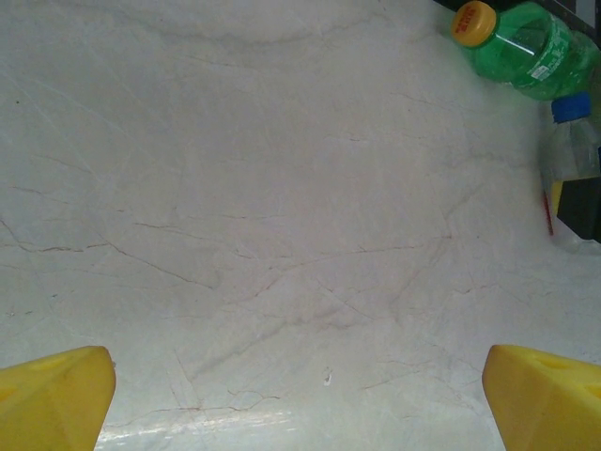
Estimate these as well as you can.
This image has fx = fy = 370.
distance, fingertips to the green bottle at <531, 47> (inches) = 12.7
